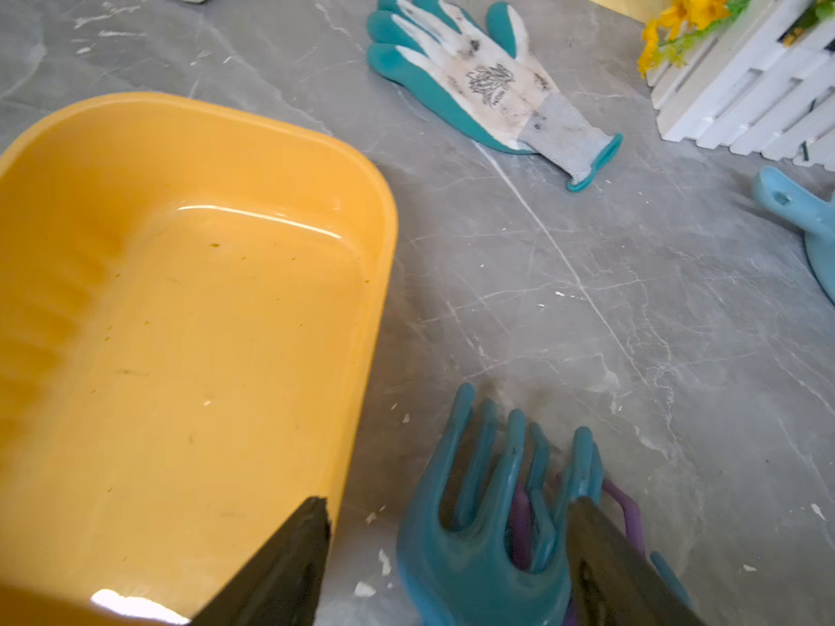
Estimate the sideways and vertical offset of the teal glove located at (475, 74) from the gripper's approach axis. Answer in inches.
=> Right: 1.0 inches, up: 4.8 inches
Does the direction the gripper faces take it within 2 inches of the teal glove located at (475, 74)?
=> No
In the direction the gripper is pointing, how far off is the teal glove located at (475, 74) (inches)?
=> Roughly 10.8 inches
